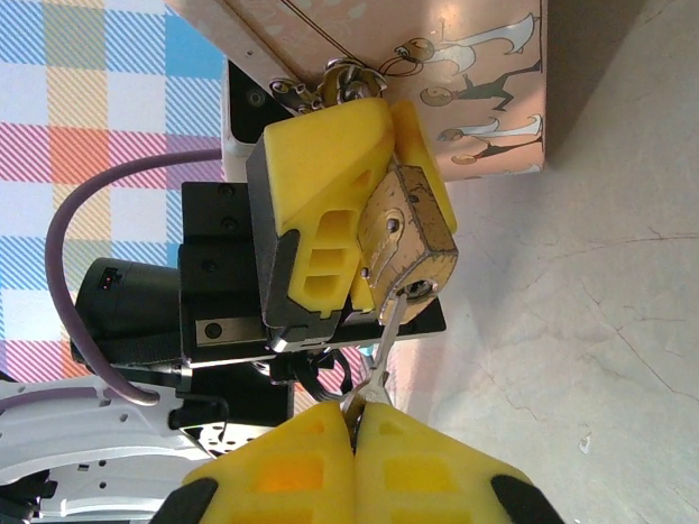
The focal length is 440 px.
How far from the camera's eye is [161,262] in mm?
728

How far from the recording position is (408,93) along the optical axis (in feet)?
0.45

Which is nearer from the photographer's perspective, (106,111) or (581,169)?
(581,169)

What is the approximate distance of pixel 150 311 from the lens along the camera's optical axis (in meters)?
0.21

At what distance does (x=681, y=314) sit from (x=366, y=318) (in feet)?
0.34

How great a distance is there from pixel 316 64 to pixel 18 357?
85.0cm

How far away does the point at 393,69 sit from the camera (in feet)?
0.41

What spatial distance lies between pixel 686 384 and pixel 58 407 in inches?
13.81

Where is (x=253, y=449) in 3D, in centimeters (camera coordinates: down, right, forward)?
(3.1, -1.6, 7.2)

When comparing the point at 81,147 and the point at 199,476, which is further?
the point at 81,147

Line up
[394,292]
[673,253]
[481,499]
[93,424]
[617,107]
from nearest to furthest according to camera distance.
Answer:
1. [481,499]
2. [394,292]
3. [673,253]
4. [617,107]
5. [93,424]

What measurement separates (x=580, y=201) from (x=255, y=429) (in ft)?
0.69

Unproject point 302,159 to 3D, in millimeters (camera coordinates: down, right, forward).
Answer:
(-26, -12, 111)

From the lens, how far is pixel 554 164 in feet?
0.71

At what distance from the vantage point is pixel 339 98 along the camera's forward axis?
12.7 centimetres

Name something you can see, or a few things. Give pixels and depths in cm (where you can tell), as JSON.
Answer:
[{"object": "padlock", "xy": [417, 245], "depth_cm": 9.0}, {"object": "key", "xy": [382, 349]}, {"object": "pink tin", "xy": [475, 71], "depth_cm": 12.9}]

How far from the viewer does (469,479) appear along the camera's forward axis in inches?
2.47

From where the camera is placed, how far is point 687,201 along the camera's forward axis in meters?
0.14
